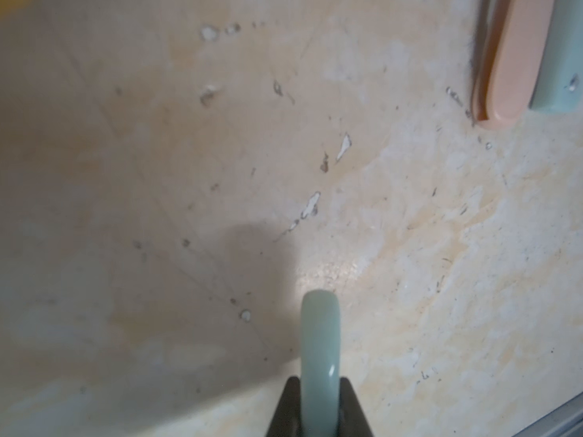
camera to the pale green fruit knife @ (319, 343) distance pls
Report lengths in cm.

In this image, the depth of the pale green fruit knife @ (319, 343) is roughly 7.0cm.

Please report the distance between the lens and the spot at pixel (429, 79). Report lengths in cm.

The z-distance from the camera to the spot at pixel (429, 79) is 9.3cm.

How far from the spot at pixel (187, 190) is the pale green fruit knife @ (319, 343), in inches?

The straight-line distance between the pale green fruit knife @ (319, 343) and the spot at pixel (187, 190) is 2.1in.

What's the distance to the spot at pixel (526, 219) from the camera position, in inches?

From where the picture was taken, the spot at pixel (526, 219) is about 5.1in away.

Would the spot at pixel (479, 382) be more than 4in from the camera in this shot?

Yes

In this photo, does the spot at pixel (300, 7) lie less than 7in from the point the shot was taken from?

Yes

